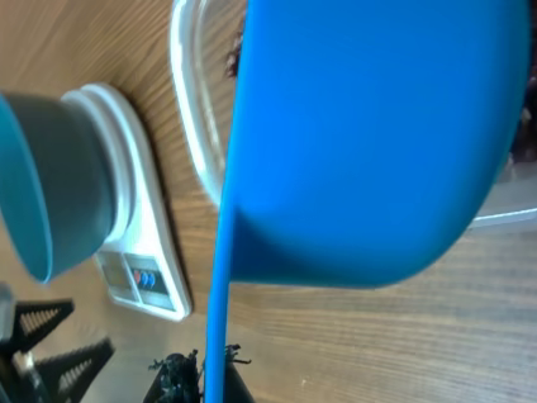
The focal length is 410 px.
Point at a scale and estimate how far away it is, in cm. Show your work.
Location: (134, 257)
Edges: (92, 83), (150, 313)
Apparent size = sqrt((150 - 92)^2 + (313 - 83)^2) = 237 px
Actual size ≈ 22.1 cm
Depth = focal length * actual size / apparent size = 410 * 22.1 / 237 = 38.2 cm
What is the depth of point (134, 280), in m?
0.409
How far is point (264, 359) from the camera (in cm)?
30.6
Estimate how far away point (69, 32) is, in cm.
42.7
